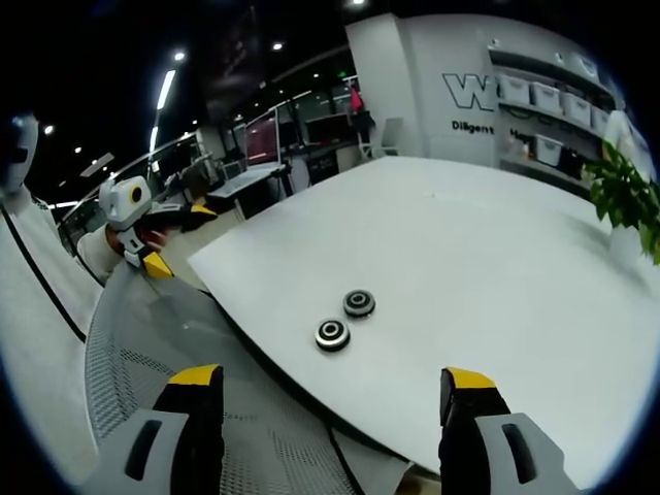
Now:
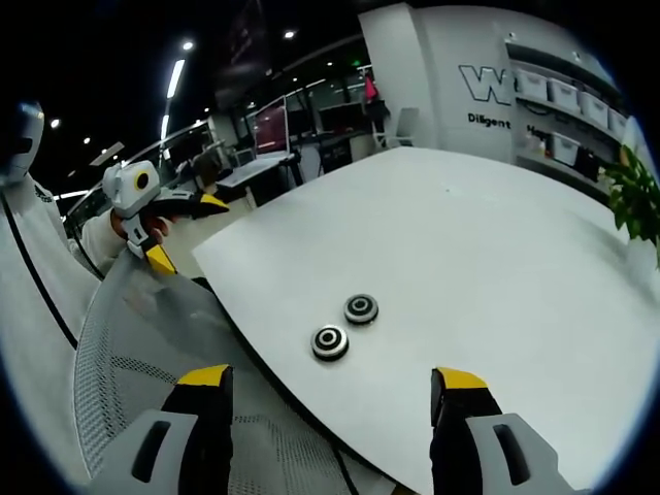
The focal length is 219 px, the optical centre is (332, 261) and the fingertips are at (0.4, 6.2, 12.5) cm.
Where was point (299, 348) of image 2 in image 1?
[302, 339]
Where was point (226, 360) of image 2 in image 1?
[223, 358]
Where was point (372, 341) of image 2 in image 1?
[372, 333]
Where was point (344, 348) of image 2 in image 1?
[346, 338]
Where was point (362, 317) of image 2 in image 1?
[360, 310]
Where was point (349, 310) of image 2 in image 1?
[348, 304]
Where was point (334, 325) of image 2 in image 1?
[335, 318]
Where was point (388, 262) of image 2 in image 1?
[381, 261]
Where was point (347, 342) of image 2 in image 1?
[348, 334]
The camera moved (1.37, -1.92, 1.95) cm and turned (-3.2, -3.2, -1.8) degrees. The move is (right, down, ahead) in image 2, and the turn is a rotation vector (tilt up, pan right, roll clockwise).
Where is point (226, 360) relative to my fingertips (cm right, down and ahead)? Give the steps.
Match in image 1: (223, 358)
Lens distortion: too large to triangulate
Depth by eye ≈ 23.6 cm
Right of the camera ≈ -13.7 cm
Down from the camera ≈ 12.7 cm
From the fingertips = (right, down, depth) − fingertips = (-13.7, 12.7, 23.6) − (0.4, 6.2, 12.5) = (-14.1, 6.5, 11.1) cm
Between the fingers? no
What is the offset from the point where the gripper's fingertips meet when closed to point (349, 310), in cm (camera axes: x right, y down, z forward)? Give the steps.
Match in image 1: (348, 304)
Lens distortion: small
Corrected for the turn = (348, 304) rotated by (3.2, 3.2, 1.8) degrees = (359, 292)
Shift in y = 292 − 310 = -18 px
Pixels from centre = 292 − 261 = 31 px
Depth = (focal length × move down − pixels from centre × move ahead) ÷ shift = (219 × (-1.92) − 31 × 1.95) ÷ (-18) = (-420.48 − 60.45) ÷ (-18) = -480.93 ÷ (-18) = 26.7 cm
Right of the camera ≈ 2.0 cm
Down from the camera ≈ 6.2 cm
From the fingertips = (right, down, depth) − fingertips = (2.0, 6.2, 26.7) − (0.4, 6.2, 12.5) = (1.6, 0.0, 14.2) cm
Between the fingers? no
